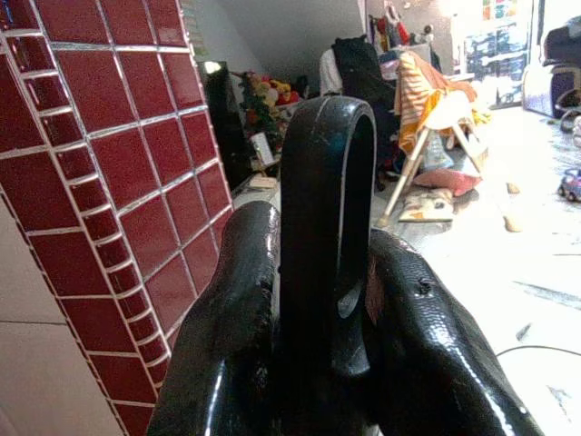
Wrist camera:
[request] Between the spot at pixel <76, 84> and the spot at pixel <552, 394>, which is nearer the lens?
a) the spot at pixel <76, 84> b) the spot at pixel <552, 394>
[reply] a
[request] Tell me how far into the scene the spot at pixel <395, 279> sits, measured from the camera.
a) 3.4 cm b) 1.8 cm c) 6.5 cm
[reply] c
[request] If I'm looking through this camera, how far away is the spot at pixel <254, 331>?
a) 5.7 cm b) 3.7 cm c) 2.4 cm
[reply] a
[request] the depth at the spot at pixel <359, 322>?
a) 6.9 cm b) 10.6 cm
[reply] a
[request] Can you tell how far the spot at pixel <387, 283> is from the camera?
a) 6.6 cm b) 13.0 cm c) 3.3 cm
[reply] a
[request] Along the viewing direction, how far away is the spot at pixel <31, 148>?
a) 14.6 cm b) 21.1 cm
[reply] b
